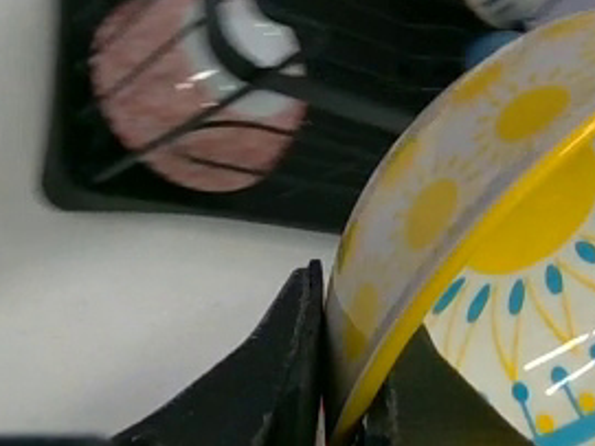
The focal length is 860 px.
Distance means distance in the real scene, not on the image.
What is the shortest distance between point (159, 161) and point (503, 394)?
0.29 meters

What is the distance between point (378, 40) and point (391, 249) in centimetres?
54.8

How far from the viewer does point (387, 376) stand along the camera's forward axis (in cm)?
9.6

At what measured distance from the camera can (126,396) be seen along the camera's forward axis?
0.46 metres

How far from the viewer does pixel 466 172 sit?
9.7cm

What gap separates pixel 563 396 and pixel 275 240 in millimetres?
392

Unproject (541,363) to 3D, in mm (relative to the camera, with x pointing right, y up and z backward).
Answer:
(49, -28, -169)

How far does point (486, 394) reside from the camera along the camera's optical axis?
0.17 meters

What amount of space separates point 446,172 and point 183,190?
15.33 inches

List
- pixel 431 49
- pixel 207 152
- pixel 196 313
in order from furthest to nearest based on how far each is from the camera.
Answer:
pixel 431 49, pixel 196 313, pixel 207 152

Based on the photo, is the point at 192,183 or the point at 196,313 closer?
the point at 192,183

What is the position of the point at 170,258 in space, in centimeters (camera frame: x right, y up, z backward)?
(-7.2, -2.0, -50.5)

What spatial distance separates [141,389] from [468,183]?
0.40 metres

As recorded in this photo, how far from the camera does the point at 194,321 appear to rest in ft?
1.65

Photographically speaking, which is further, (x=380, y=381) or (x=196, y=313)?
(x=196, y=313)

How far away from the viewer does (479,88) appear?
112mm

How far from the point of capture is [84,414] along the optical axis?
44.8cm

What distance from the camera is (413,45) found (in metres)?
0.65

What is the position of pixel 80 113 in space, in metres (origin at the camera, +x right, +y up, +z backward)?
(-0.107, 0.055, -0.440)

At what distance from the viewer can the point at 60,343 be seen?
0.45 m

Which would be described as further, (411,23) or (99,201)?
(411,23)

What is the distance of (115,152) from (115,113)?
2.2cm

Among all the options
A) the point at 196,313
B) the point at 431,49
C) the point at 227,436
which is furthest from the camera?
the point at 431,49
